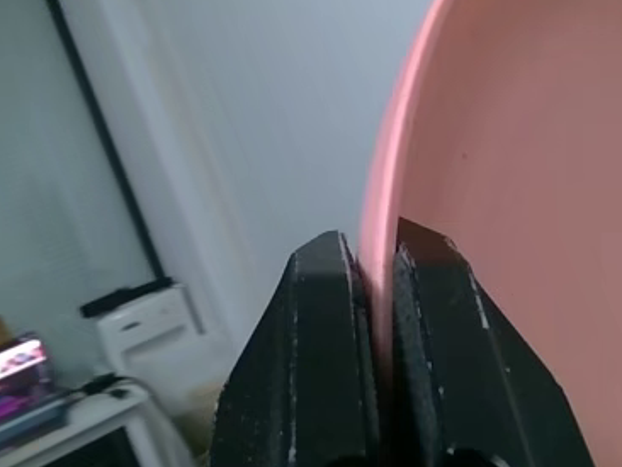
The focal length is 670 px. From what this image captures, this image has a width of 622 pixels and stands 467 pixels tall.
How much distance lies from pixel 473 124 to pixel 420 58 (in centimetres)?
3.4

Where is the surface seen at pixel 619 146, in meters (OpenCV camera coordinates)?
(0.067, -0.019, 0.144)

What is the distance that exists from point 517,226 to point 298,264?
0.063 m

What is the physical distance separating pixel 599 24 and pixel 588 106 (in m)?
0.018

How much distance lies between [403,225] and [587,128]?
0.074 metres

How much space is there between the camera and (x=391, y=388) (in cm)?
7.4

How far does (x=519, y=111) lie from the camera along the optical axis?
0.128 metres

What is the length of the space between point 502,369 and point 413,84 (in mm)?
39

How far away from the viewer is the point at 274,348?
0.069m

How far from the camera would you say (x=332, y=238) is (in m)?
0.085

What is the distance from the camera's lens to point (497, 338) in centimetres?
6.9

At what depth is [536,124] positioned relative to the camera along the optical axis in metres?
0.130

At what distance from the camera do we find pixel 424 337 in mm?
68

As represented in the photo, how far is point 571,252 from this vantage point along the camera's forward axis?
133 mm

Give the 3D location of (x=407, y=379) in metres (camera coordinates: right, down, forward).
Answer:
(0.010, 0.015, 0.070)

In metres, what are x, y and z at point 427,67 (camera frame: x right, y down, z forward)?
(0.015, -0.022, 0.088)

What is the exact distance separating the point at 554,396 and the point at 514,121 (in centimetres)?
7.3

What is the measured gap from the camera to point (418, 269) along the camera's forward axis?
0.075 m
